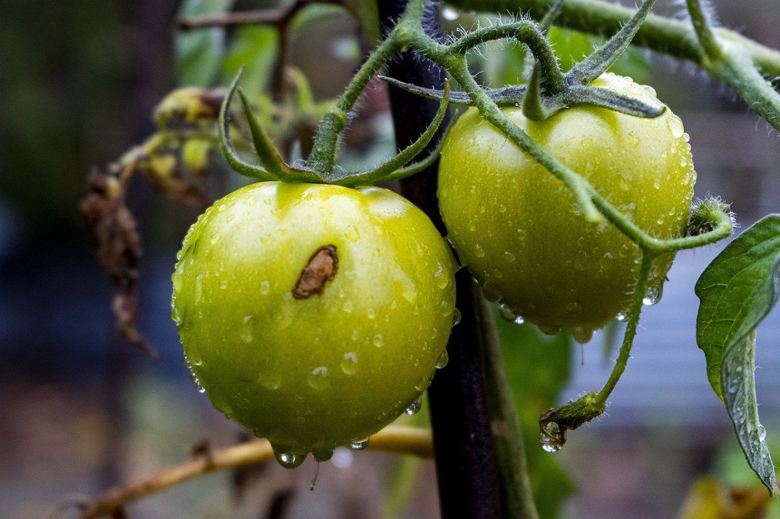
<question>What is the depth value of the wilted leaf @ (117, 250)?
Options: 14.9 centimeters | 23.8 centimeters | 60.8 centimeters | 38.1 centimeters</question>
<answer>38.1 centimeters</answer>
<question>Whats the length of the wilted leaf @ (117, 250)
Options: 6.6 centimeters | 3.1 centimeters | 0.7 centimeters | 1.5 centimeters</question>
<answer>6.6 centimeters</answer>
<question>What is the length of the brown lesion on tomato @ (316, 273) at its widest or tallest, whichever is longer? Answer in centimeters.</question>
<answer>1.3 centimeters</answer>
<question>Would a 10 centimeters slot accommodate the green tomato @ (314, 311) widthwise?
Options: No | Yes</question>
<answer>Yes</answer>
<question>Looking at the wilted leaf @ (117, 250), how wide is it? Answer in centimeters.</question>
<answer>1.4 centimeters</answer>
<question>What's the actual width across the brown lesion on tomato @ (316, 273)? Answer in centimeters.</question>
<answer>0.6 centimeters</answer>
